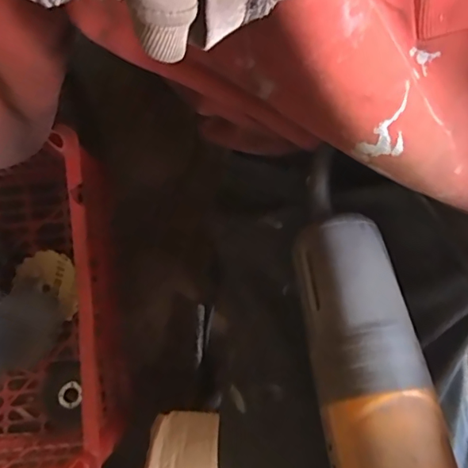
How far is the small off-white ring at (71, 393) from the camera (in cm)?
54.1
